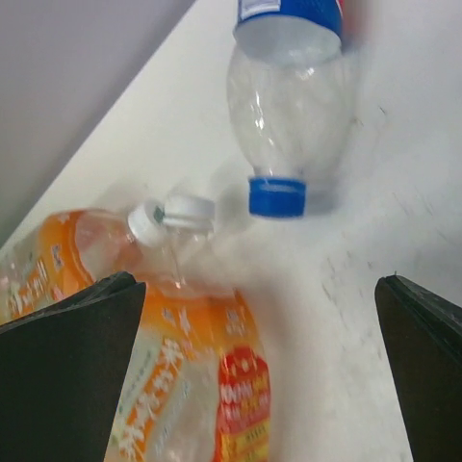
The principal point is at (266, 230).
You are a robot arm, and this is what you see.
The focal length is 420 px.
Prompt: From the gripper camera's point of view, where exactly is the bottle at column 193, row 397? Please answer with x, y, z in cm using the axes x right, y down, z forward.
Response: (-3.9, 8.8, 22.1)

